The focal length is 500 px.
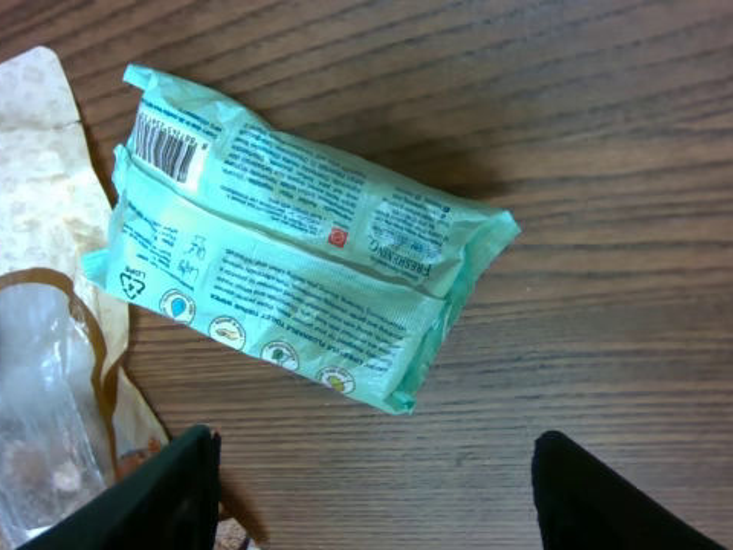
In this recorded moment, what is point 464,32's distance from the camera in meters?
0.15

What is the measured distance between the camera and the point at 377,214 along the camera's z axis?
5.70 inches

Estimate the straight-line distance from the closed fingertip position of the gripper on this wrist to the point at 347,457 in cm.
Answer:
11.4

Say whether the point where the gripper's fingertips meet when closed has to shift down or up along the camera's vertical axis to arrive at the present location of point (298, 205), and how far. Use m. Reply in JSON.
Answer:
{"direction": "up", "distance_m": 0.055}

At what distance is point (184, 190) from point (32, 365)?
0.10 meters

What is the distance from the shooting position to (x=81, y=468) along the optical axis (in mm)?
184

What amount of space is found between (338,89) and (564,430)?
145 millimetres

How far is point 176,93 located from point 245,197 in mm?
37

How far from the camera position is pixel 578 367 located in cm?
17.2

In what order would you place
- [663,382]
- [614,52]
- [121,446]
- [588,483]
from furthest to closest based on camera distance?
[121,446], [663,382], [614,52], [588,483]

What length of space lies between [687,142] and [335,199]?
0.11 metres

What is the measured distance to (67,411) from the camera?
0.607 feet

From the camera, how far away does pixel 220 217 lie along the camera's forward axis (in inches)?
5.89

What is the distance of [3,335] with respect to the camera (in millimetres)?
190

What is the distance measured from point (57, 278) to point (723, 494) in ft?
0.84

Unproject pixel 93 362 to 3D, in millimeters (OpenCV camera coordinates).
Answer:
(-99, 32, 183)

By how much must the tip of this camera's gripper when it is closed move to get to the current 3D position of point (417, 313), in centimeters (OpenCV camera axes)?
(1.1, -2.3, 5.3)

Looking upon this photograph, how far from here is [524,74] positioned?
14.8 centimetres

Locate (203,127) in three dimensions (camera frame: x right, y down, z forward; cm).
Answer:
(-4.7, -4.3, 14.5)

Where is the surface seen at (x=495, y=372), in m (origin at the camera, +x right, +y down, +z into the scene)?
(0.047, 0.035, 0.178)

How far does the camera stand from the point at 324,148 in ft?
0.48

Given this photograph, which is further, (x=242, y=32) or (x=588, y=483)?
(x=242, y=32)

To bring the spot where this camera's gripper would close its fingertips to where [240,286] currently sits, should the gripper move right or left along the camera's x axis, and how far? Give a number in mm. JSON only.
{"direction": "left", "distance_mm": 43}

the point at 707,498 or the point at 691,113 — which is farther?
the point at 707,498

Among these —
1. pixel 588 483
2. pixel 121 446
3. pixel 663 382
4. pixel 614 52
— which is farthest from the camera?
pixel 121 446

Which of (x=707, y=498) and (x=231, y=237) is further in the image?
(x=707, y=498)

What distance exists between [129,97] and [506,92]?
0.416ft
